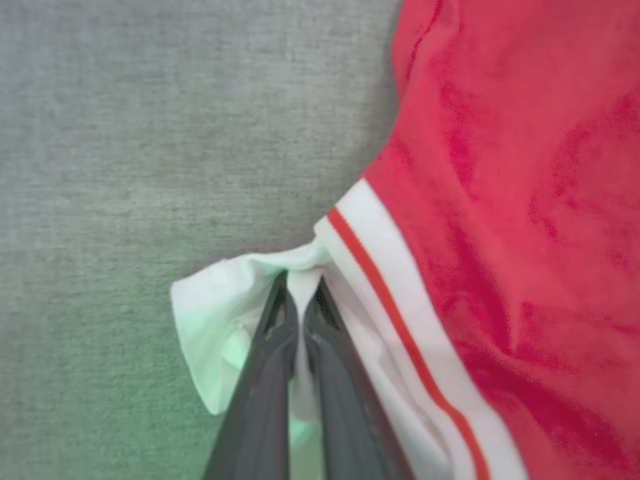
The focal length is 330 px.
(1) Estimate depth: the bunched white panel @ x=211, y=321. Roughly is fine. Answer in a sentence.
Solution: The distance from the camera to the bunched white panel @ x=211, y=321 is 9 centimetres.
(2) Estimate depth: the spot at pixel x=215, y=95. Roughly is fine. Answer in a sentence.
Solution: The distance from the camera to the spot at pixel x=215, y=95 is 9 centimetres.
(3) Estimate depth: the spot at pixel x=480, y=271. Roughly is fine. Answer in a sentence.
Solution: The distance from the camera to the spot at pixel x=480, y=271 is 10 centimetres.
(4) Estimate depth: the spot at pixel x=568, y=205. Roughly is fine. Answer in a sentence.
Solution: The distance from the camera to the spot at pixel x=568, y=205 is 11 centimetres.
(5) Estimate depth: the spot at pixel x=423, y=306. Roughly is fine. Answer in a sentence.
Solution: The distance from the camera to the spot at pixel x=423, y=306 is 9 centimetres.
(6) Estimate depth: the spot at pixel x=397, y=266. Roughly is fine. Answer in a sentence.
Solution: The distance from the camera to the spot at pixel x=397, y=266 is 9 centimetres.
